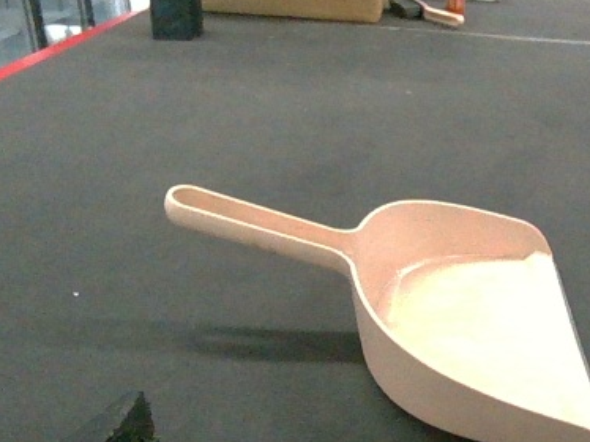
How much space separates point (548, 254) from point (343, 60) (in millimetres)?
819

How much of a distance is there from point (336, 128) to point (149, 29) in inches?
31.51

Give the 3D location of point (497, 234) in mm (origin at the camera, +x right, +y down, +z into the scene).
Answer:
(174, 11, 529)

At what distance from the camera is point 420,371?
1.117 ft

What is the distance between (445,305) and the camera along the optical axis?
0.46m

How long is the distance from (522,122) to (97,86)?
2.269ft

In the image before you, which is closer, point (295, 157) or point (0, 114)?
point (295, 157)

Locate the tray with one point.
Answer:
(466, 322)

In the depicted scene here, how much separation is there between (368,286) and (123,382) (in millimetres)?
173

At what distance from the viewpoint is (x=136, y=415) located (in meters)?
0.10

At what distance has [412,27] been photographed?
155.8 cm

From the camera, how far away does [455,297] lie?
0.47 meters

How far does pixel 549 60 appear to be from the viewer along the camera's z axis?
3.909 ft

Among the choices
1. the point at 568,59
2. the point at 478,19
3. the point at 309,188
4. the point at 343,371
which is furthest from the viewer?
the point at 478,19

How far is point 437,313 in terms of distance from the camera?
0.45 metres

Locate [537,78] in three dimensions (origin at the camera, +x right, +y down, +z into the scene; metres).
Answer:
(0.425, -0.252, 1.083)

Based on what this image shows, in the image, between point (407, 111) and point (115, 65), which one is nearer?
point (407, 111)

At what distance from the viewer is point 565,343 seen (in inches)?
16.09
